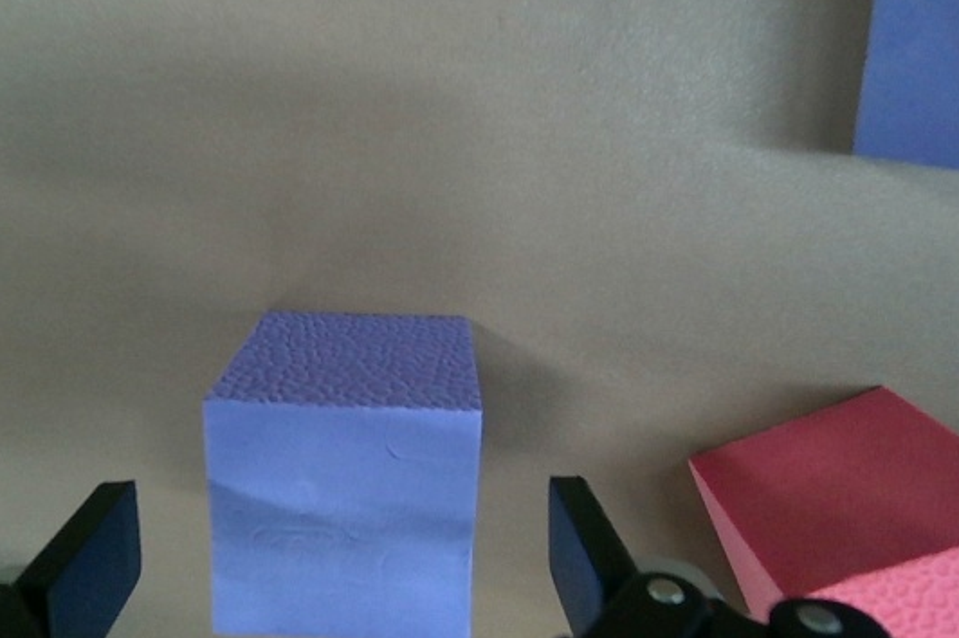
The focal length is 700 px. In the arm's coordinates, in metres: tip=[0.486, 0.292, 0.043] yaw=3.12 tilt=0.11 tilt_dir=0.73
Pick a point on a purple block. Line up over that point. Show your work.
Purple block: at (343, 496)
Where the gripper would land: (344, 490)
Offset right in the picture ≈ 0.003 m
Offset up in the picture ≈ 0.009 m
Picture right, in the arm's axes = (cos(yaw), sin(yaw)) = (cos(3.12), sin(3.12)) = (-1.000, 0.022)
Picture up, in the arm's axes = (-sin(yaw), cos(yaw)) = (-0.022, -1.000)
Move = offset right × picture right + offset up × picture up = 0.003 × (-1.000, 0.022) + 0.009 × (-0.022, -1.000) = (-0.003, -0.009) m
Goal = tip + move = (0.486, 0.292) + (-0.003, -0.009) = (0.483, 0.283) m
Length of the move = √((-0.003)² + (-0.009)²) = 0.009 m
Lined up before moving (within 0.02 m)? 0.009 < 0.02, so yes
